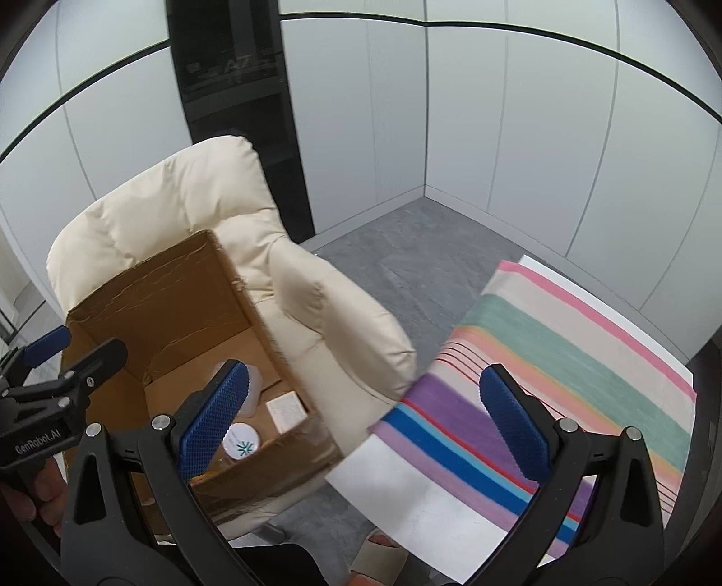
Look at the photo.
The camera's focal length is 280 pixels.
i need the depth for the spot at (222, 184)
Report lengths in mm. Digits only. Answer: 444
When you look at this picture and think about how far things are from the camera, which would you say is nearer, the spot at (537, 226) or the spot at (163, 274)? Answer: spot at (163, 274)
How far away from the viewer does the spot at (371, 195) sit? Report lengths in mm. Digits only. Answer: 1332
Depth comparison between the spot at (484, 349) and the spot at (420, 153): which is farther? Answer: spot at (420, 153)
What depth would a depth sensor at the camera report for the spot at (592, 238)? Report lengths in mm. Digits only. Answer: 872
